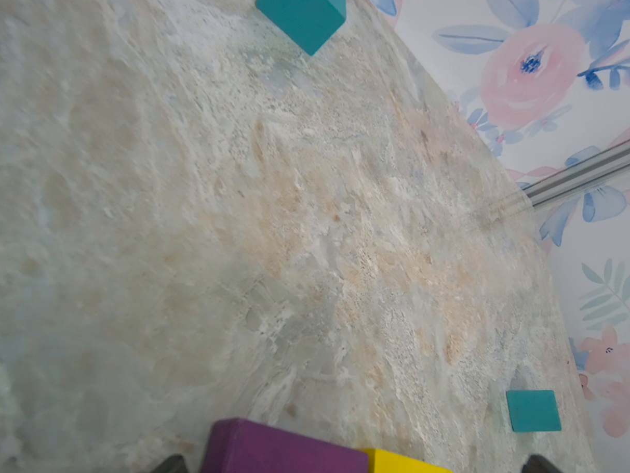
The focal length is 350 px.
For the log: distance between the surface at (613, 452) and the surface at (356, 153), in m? around 0.546 meters
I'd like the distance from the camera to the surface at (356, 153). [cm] around 22.7 centimeters
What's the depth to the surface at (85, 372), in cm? around 9.7 centimeters
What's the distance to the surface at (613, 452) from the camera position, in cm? around 41.5 centimeters
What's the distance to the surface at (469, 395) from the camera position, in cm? around 22.2 centimeters
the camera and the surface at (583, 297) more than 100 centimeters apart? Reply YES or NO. NO
